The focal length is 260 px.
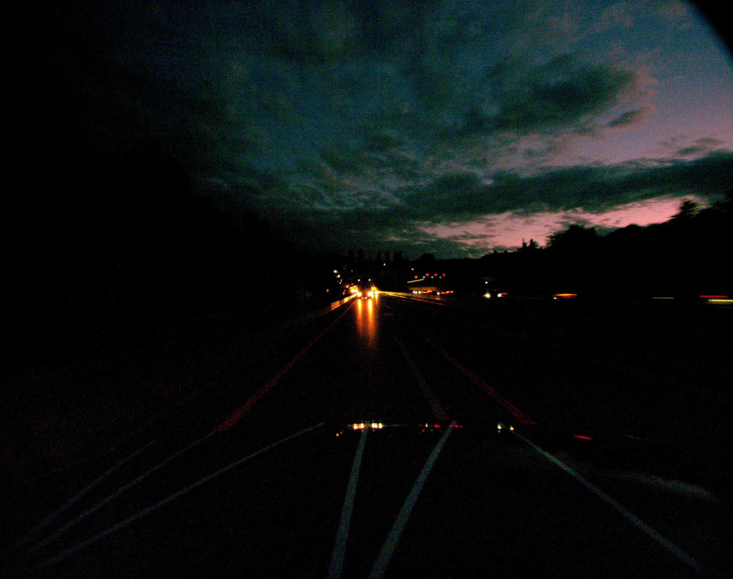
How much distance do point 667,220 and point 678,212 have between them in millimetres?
1493

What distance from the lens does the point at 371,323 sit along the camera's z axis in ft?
41.5

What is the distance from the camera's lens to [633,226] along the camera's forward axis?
157ft

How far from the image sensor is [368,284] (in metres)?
46.6

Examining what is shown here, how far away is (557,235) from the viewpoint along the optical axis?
223 feet

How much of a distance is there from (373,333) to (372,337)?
96 centimetres

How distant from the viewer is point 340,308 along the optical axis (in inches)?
904

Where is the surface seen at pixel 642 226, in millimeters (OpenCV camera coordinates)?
(50692, -12045, 47493)

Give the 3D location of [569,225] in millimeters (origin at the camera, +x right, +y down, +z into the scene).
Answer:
(46282, -15242, 58974)

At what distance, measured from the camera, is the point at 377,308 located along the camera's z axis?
2179 centimetres

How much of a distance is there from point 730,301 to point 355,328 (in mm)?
30460

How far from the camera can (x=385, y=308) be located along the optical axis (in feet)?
68.1

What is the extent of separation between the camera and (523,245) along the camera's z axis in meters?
71.3

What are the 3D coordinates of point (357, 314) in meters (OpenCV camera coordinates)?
(-0.71, 1.47, 17.42)

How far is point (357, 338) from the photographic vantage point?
8.85 meters
